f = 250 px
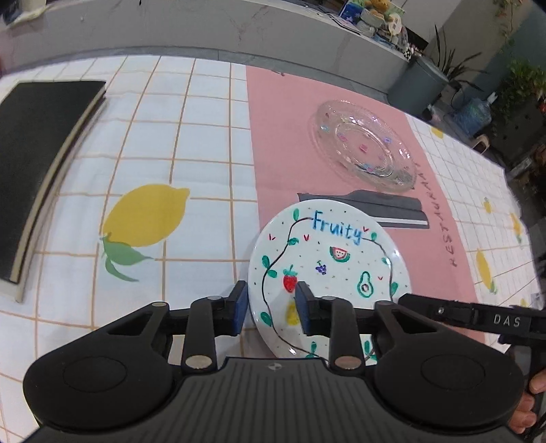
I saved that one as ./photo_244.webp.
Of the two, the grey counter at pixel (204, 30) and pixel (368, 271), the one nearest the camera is pixel (368, 271).
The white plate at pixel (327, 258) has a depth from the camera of 8 in.
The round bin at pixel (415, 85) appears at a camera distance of 45 in.
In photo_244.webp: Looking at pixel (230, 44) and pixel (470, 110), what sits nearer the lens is pixel (230, 44).
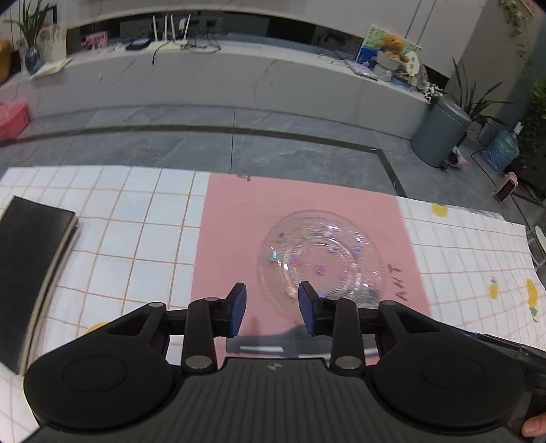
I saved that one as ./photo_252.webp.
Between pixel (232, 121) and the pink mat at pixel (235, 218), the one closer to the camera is the pink mat at pixel (235, 218).
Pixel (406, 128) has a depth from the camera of 52 in.
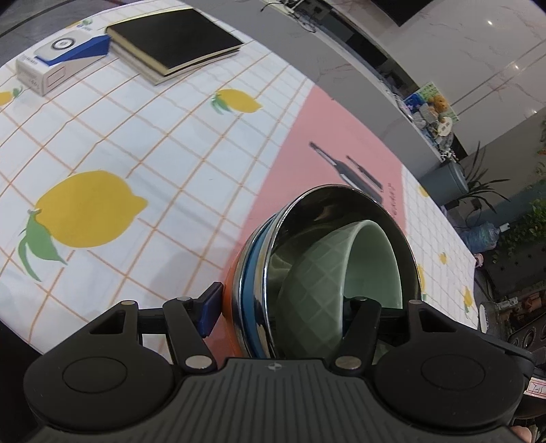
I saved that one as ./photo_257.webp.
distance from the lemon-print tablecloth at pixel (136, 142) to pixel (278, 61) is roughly 15 in
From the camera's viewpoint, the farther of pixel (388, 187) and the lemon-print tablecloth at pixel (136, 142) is pixel (388, 187).
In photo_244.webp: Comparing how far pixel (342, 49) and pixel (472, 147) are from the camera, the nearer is pixel (342, 49).
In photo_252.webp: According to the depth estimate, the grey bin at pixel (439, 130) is 44 in from the camera.
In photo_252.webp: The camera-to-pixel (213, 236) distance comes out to 11 in.
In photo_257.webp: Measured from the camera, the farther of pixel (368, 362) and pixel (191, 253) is pixel (191, 253).
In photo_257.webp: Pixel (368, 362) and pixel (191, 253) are 7 in apart.
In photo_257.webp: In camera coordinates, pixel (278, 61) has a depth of 18 in.
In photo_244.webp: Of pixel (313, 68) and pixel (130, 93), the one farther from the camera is pixel (313, 68).
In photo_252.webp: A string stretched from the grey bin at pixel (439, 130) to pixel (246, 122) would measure 41 in.
